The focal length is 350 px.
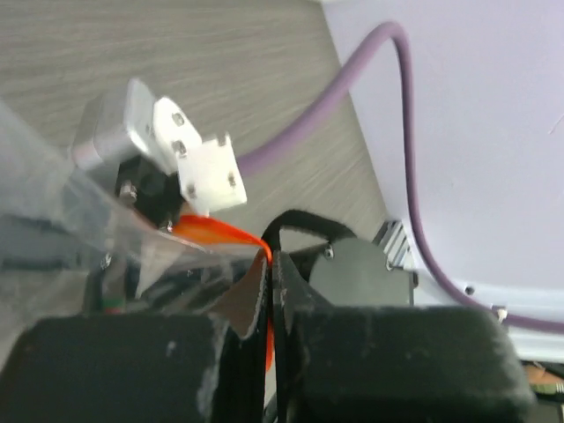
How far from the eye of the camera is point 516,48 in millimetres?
563

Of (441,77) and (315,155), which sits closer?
(315,155)

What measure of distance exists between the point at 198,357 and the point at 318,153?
0.538 metres

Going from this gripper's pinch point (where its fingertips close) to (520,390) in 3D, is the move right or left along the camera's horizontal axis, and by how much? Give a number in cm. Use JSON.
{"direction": "right", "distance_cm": 2.4}

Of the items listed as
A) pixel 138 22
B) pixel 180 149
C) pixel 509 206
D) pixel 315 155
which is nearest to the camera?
pixel 180 149

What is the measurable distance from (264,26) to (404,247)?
560 mm

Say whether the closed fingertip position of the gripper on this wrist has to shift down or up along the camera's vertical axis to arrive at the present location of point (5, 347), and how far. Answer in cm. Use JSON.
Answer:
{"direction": "down", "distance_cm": 6.6}

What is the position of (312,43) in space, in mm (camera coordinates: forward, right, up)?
(591, 51, 292)

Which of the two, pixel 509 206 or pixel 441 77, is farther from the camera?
pixel 509 206

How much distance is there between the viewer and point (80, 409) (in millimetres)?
28

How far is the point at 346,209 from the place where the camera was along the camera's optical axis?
0.607 metres

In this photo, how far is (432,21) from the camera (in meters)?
0.601

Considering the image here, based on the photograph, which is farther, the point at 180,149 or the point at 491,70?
the point at 491,70

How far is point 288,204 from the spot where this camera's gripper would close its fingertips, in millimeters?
325

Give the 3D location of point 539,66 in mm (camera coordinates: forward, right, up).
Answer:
(560, 420, 240)

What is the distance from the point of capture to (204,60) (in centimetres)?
38.4

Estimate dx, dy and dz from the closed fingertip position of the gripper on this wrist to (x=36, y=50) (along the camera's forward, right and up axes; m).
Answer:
(0.103, -0.178, 0.138)

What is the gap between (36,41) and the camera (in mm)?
253

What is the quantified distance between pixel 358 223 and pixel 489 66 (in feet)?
1.156

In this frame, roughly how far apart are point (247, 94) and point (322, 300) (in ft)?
1.272

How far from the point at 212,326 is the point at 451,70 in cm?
71.8

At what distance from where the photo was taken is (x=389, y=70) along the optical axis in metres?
0.664

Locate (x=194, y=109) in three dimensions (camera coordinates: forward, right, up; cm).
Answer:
(36.3, -9.3, 10.9)

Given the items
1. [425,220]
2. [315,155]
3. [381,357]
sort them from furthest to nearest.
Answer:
[425,220] → [315,155] → [381,357]

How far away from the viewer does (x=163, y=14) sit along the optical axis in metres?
0.348

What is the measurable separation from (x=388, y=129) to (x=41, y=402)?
2.466ft

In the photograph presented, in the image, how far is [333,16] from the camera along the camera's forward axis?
65.9 centimetres
